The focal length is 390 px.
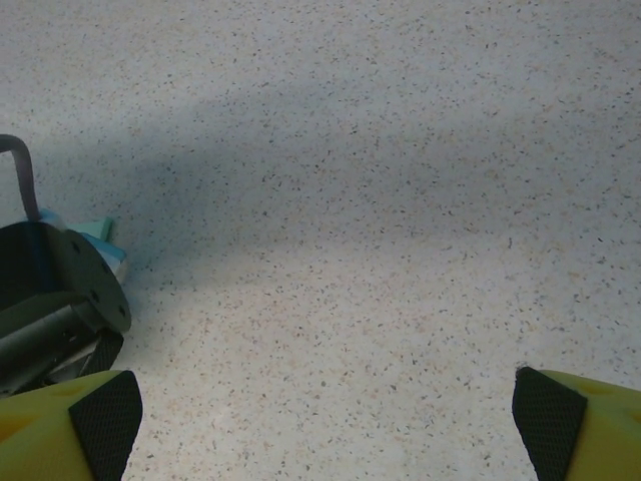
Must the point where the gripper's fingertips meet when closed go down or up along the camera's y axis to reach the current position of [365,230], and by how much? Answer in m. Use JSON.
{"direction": "up", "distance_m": 0.045}

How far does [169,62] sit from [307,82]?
0.16 meters

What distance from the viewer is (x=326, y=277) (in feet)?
1.00

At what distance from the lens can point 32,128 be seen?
1.386 ft

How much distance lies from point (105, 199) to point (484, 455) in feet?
1.25

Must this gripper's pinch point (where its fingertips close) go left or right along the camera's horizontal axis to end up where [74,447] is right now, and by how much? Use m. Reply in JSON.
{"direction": "left", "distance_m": 0.047}

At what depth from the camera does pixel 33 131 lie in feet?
1.38

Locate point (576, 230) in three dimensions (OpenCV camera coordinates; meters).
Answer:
(0.179, -0.010, 0.274)

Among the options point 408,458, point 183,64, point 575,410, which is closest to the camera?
point 575,410

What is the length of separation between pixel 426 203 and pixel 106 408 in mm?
263

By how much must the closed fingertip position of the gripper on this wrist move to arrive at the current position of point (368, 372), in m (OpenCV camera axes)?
(0.032, 0.057, 0.188)

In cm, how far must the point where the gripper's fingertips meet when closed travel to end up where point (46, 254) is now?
13.2

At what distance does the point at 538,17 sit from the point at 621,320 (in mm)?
248

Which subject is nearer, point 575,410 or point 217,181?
point 575,410

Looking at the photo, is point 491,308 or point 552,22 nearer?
point 491,308

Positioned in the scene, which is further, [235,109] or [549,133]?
[235,109]

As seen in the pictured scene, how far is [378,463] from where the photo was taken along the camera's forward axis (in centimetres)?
26.5

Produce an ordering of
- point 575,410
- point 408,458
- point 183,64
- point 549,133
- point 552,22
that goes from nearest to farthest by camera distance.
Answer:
point 575,410, point 408,458, point 549,133, point 552,22, point 183,64

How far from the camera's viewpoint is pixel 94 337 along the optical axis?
0.17 meters

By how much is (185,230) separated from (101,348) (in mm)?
179

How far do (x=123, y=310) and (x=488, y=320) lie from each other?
23.1cm

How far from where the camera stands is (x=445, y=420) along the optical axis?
0.860 feet

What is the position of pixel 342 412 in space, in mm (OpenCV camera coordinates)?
(14, 119, 278)

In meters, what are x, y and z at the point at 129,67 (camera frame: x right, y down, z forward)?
(-0.204, -0.188, 0.412)

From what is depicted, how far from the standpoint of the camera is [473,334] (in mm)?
272

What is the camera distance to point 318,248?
0.31m

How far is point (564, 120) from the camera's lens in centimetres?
29.5
